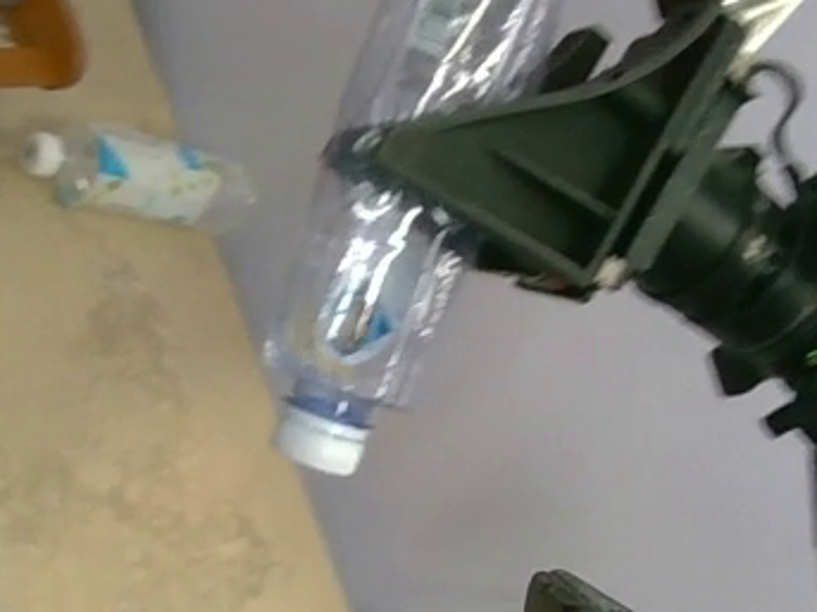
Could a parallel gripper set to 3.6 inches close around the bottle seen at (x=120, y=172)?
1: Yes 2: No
1
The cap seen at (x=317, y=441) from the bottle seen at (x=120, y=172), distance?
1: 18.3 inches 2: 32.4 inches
1
